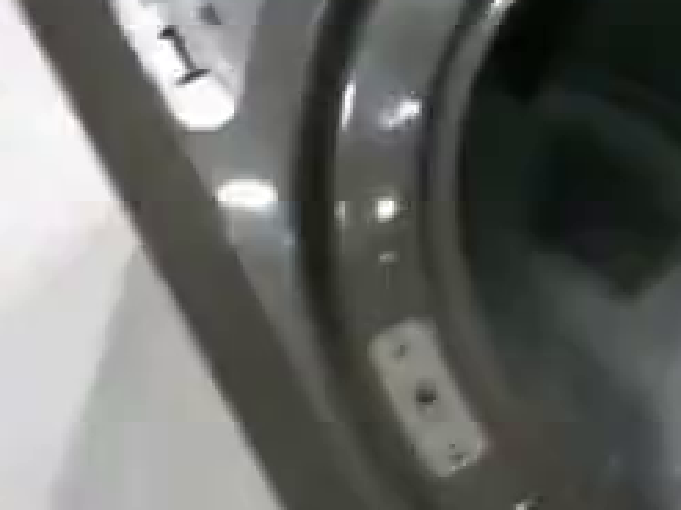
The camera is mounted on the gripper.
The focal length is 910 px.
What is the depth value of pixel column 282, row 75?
Approximately 506 millimeters
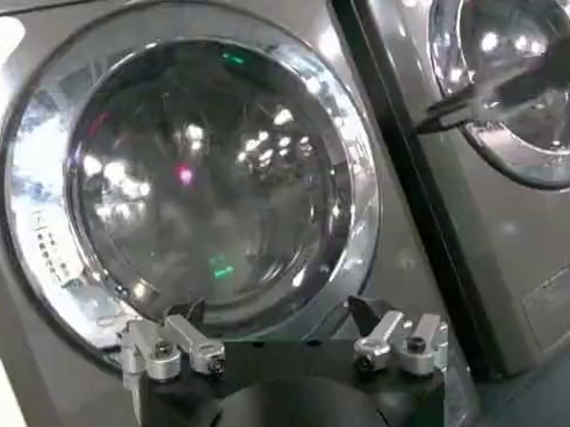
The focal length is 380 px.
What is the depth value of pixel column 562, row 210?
Approximately 897 millimeters
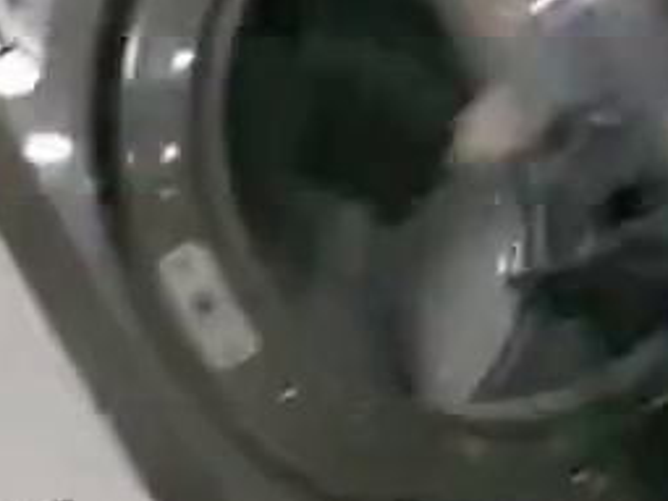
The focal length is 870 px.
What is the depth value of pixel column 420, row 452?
Approximately 599 millimeters
